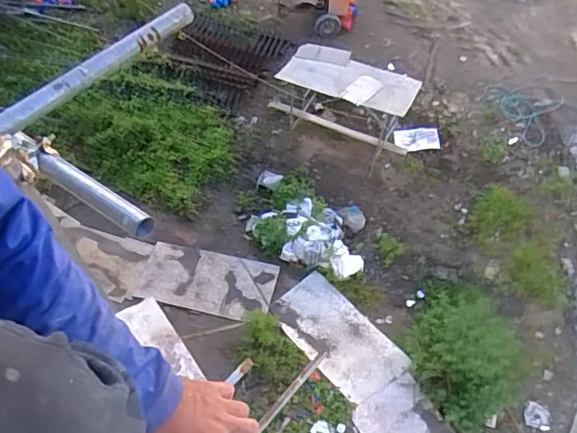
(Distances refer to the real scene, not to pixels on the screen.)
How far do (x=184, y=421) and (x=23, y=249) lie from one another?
229 mm

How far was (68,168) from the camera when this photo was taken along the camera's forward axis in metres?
1.003

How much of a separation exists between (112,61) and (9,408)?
104.7 cm

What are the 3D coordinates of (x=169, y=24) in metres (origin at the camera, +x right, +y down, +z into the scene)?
(-0.282, -0.458, 1.218)

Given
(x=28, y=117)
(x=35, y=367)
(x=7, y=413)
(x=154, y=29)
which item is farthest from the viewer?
(x=154, y=29)

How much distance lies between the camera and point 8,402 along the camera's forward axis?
0.198 m

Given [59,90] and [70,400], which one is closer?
[70,400]

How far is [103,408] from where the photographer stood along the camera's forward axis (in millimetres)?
232

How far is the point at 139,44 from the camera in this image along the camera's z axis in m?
1.161

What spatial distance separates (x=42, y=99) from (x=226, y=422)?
79.2 centimetres

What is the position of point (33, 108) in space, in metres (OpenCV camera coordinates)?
(-0.507, -0.215, 1.022)

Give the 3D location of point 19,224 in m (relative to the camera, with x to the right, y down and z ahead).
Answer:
(-0.215, 0.006, 0.412)

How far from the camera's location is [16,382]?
20.5 cm

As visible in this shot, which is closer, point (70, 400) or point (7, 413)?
point (7, 413)

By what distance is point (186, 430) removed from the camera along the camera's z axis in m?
0.505

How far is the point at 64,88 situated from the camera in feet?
3.466

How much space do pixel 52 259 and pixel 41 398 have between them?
26.1cm

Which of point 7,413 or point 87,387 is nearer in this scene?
point 7,413

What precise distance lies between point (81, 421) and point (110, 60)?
103.6 cm

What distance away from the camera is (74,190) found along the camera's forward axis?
0.973 m

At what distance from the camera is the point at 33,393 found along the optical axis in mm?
207

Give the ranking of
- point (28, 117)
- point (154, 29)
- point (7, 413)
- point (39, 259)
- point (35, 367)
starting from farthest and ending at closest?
1. point (154, 29)
2. point (28, 117)
3. point (39, 259)
4. point (35, 367)
5. point (7, 413)

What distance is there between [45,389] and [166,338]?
0.419 metres
